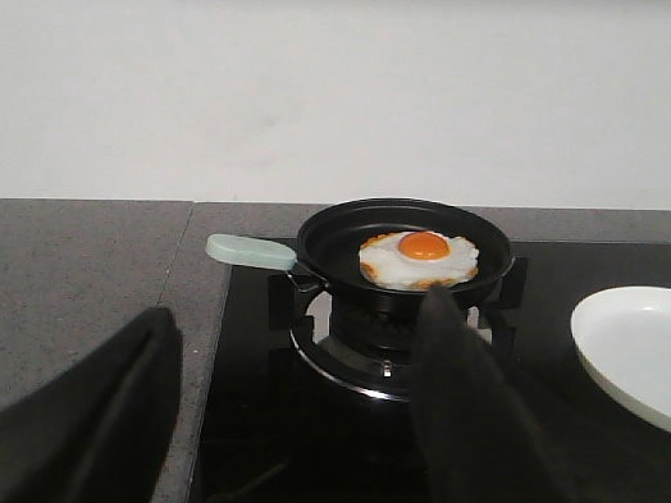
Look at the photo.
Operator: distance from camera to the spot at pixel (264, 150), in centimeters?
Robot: 74 cm
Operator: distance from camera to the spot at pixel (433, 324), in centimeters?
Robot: 12 cm
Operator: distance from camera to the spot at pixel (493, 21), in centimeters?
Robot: 68 cm
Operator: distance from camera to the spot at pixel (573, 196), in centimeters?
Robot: 80 cm
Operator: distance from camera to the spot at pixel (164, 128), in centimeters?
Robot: 72 cm
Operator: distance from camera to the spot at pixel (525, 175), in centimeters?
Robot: 78 cm
